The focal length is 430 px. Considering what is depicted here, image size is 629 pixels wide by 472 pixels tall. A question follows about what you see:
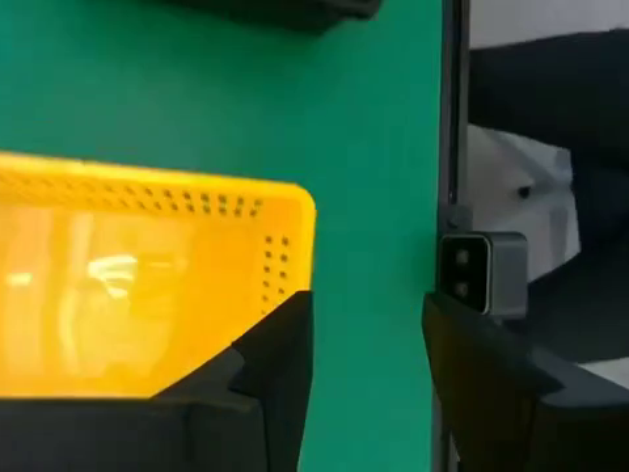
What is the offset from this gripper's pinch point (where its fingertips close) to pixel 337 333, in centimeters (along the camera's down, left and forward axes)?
(3.4, 0.1, 12.6)

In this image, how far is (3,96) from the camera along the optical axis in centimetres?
19.7

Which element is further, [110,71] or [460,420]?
[110,71]

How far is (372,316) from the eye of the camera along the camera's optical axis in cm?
24.0

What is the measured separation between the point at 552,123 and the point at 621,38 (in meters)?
0.115

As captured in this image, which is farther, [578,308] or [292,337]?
[578,308]

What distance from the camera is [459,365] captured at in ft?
0.264

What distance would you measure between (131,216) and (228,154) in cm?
5.6

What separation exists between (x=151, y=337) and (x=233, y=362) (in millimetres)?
153

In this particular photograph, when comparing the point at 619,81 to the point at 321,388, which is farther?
the point at 619,81

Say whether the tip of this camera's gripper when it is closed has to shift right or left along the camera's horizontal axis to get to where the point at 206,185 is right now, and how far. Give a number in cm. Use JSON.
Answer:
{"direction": "left", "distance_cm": 5.2}

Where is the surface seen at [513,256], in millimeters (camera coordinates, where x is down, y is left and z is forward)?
(10, -101, 211)

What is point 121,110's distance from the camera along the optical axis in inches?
8.20

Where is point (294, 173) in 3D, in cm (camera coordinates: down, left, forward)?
(-3.3, 1.1, 22.8)

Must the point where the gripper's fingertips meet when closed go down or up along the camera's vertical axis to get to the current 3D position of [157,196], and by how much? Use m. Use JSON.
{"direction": "up", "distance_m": 0.036}

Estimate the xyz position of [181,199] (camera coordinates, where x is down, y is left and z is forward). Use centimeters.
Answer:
(-1.4, 5.3, 17.2)

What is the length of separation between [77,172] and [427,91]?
188mm

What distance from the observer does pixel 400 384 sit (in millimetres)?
245

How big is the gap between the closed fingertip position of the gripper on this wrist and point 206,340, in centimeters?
12.5

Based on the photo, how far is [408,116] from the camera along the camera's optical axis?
242 mm

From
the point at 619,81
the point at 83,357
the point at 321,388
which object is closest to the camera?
the point at 83,357

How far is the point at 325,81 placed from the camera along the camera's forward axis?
230mm

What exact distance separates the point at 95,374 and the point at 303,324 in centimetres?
15.6

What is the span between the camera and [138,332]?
0.203m

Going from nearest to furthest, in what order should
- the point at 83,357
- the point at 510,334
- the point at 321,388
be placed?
1. the point at 510,334
2. the point at 83,357
3. the point at 321,388

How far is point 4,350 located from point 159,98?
0.135m

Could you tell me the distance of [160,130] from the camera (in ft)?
0.698
